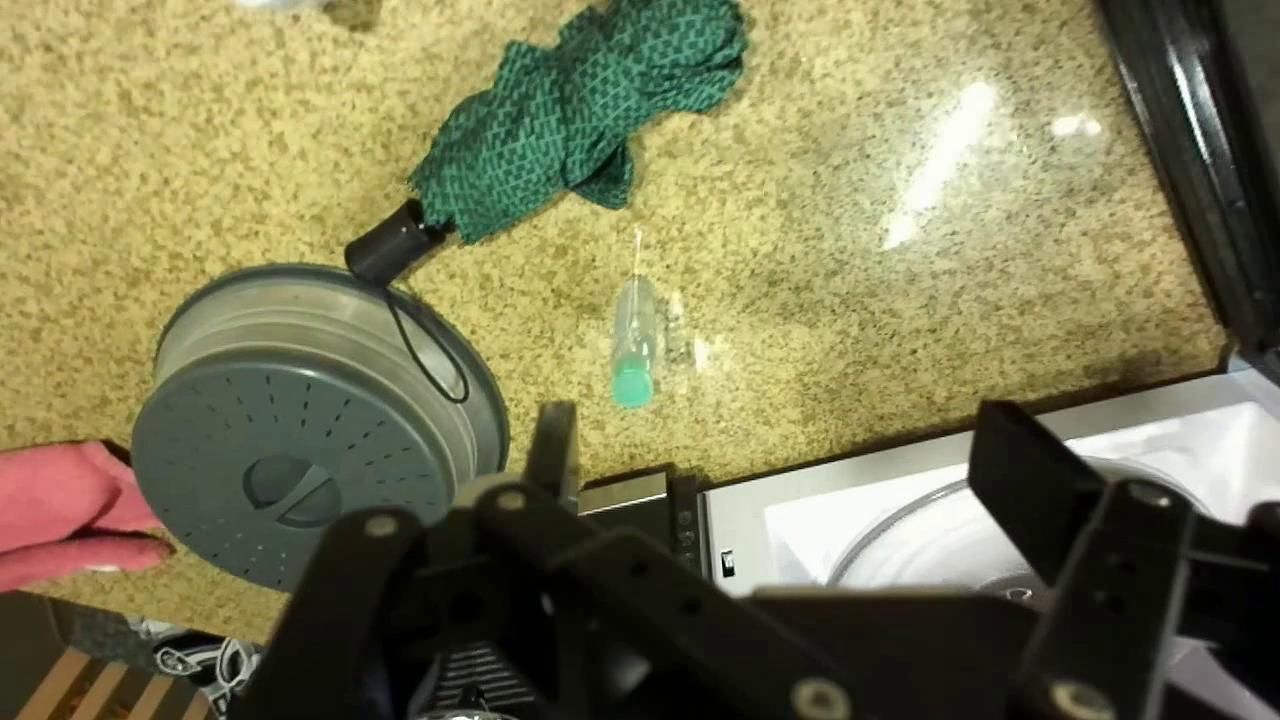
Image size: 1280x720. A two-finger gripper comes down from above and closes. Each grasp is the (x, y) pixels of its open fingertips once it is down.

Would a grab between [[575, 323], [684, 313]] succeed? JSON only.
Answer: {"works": false, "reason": "misses"}

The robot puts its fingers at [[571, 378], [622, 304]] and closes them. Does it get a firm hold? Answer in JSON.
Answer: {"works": false, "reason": "slips"}

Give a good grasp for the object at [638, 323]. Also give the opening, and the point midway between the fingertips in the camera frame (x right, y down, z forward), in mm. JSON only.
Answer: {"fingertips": [[596, 355], [670, 359]], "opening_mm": 44, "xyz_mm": [-7, -3, 436]}

